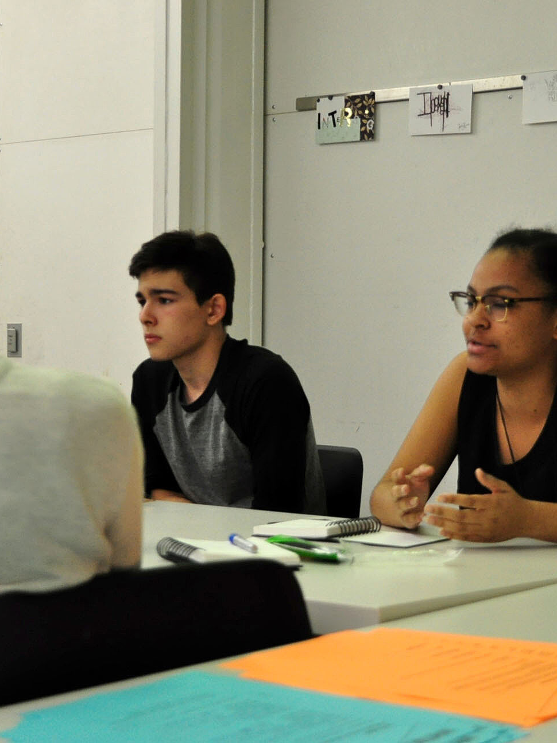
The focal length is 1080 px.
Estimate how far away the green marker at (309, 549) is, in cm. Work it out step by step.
Edges: (267, 541), (351, 560)
Real span across the line of sight ≈ 12.0 cm
Span in pixels = √((351 - 267)² + (560 - 541)²) = 86 px
Depth = focal length · real span / span in pixels = 1080 · 12.0 / 86 = 150.7 cm
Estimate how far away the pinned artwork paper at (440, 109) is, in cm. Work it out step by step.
Edges: (409, 109), (471, 109)
Real span across the line of sight ≈ 18.9 cm
Span in pixels = 471 - 409 = 62 px
Depth = focal length · real span / span in pixels = 1080 · 18.9 / 62 = 329.2 cm
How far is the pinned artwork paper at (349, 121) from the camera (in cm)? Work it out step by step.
Edges: (316, 117), (375, 117)
Real span across the line of sight ≈ 18.9 cm
Span in pixels = 375 - 316 = 59 px
Depth = focal length · real span / span in pixels = 1080 · 18.9 / 59 = 346.0 cm
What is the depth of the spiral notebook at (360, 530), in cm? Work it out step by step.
Edges: (253, 527), (441, 541)
Real span across the line of sight ≈ 30.0 cm
Span in pixels = √((441 - 253)² + (541 - 527)²) = 189 px
Depth = focal length · real span / span in pixels = 1080 · 30.0 / 189 = 171.4 cm
